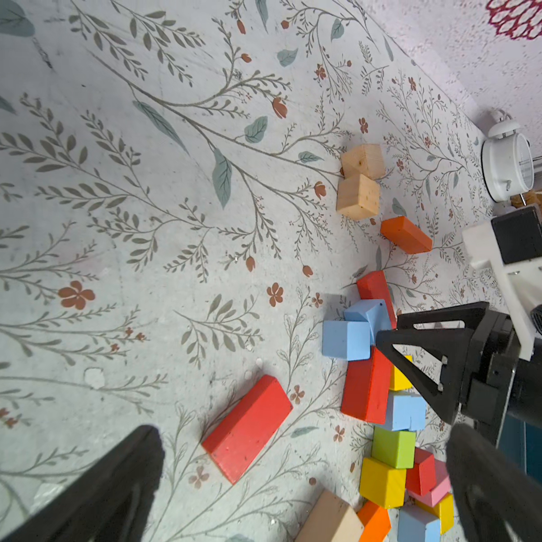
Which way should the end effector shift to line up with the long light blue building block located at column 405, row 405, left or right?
right
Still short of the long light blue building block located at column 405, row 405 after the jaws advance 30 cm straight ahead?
no
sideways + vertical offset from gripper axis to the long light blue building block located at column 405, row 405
9.2 cm right, 15.4 cm down
